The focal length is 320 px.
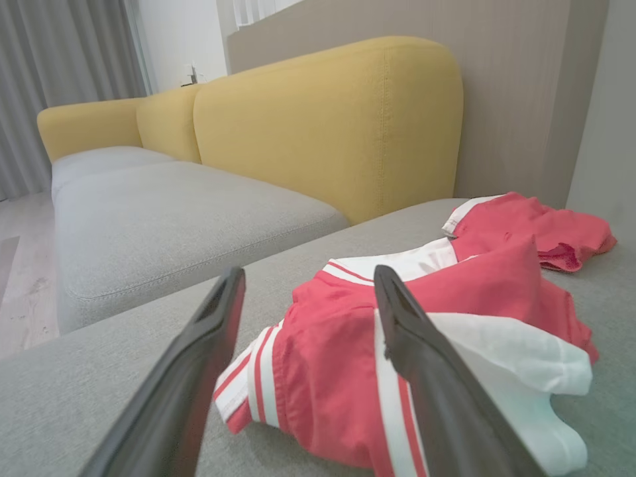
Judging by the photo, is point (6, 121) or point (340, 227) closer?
point (340, 227)

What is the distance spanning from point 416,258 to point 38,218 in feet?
8.643

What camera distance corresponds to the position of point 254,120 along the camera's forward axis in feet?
3.402

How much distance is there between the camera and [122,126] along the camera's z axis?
2.346 metres

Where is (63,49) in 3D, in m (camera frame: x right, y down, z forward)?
(-2.193, -1.640, 2.692)

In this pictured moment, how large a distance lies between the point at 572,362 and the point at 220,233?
0.537m

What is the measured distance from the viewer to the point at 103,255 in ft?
1.779

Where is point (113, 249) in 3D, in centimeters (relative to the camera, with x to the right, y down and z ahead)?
(-36.3, 1.9, 55.8)

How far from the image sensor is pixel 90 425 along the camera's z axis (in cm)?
20.2

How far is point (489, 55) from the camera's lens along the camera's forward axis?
0.748m

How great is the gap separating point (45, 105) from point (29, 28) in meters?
0.597

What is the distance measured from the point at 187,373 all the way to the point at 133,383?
0.221 metres

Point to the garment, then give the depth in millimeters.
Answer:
(336, 370), 144 millimeters

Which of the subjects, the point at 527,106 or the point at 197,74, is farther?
the point at 197,74

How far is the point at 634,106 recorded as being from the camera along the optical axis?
0.768 metres

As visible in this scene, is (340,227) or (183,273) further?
(340,227)

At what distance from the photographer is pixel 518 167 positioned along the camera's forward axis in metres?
0.771

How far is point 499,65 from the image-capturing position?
73.7 centimetres
